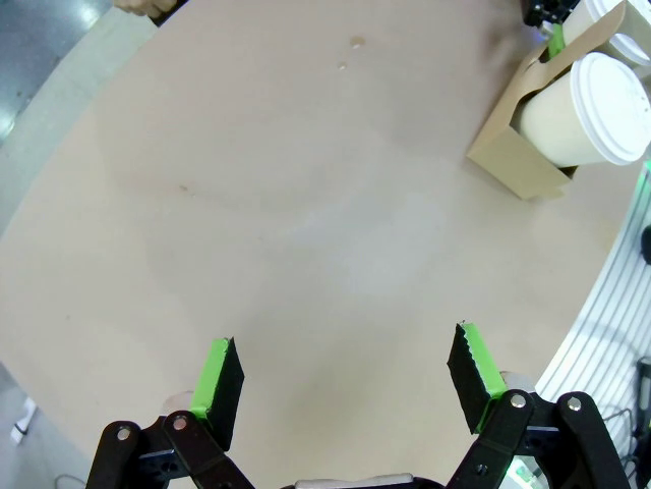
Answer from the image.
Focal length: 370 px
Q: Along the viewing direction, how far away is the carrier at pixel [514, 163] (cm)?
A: 31.4 cm
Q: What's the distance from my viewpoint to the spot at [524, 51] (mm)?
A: 383 mm
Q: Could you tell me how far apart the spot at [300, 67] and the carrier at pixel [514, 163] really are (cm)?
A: 24.1 cm
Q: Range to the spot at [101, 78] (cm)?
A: 124.3 cm
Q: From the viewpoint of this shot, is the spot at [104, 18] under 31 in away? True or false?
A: False
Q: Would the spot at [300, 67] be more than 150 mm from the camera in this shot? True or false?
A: True
